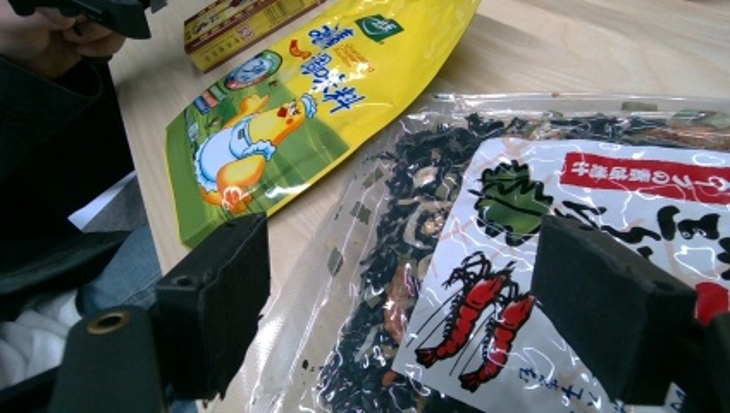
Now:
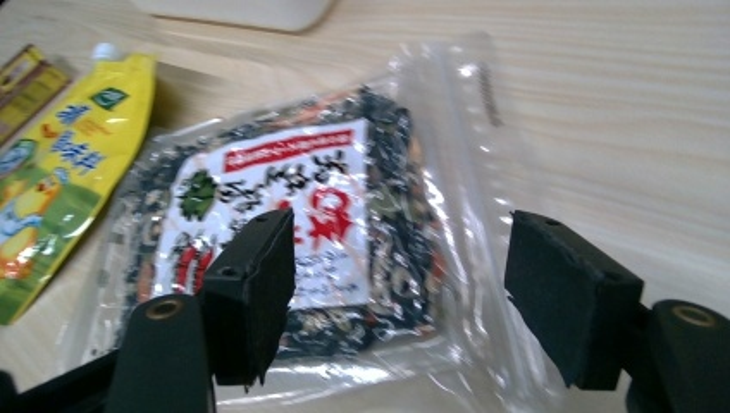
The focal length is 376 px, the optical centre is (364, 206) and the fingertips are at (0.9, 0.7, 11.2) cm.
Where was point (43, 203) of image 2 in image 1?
[281, 133]
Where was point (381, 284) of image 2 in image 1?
out of view
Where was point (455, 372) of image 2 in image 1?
out of view
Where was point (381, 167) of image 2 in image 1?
out of view
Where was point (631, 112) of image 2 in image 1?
out of view
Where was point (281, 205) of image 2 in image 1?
[704, 288]
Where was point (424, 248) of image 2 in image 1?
out of view
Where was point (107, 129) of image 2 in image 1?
[371, 65]
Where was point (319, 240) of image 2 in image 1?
out of view
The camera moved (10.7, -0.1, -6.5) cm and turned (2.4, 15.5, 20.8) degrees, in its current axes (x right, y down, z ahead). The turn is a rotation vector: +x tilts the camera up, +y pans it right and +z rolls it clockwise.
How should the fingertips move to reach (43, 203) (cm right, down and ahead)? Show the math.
Same point in image 1: (281, 133)
Lens distortion: small
With the camera's turn undone = (281, 133) rotated by (-2.4, -15.5, -20.8) degrees = (147, 199)
Shift in x = 147 - 43 = 104 px
Pixels from centre = 147 - 364 = -217 px
Depth = (focal length * move right - pixels from centre * move ahead) / shift = (376 * 10.7 - (-217) * (-6.5)) / 104 = (4023.2 - 1410.5) / 104 = 2612.7 / 104 = 25.1 cm
Right of the camera ≈ -21.7 cm
Down from the camera ≈ -0.2 cm
Offset = (right, down, depth) - fingertips = (-21.7, -0.2, 25.1) - (0.9, 0.7, 11.2) = (-22.6, -0.9, 13.9) cm
Between the fingers? no
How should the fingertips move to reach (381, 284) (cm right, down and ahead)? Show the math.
Same point in image 1: out of view, so can't triangulate
Depth by eye ≈ 15.9 cm
Right of the camera = (x - centre x) * depth / focal length = (381 - 364) * 15.9 / 376 = 0.7 cm
Down from the camera = (y - centre y) * depth / focal length = (284 - 206) * 15.9 / 376 = 3.3 cm
Offset = (right, down, depth) - fingertips = (0.7, 3.3, 15.9) - (0.9, 0.7, 11.2) = (-0.2, 2.6, 4.7) cm
Between the fingers? no
